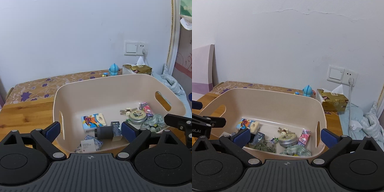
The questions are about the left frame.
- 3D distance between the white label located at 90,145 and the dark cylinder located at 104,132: 5.0 centimetres
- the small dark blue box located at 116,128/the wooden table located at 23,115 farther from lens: the wooden table
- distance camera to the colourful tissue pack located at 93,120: 30.9 centimetres
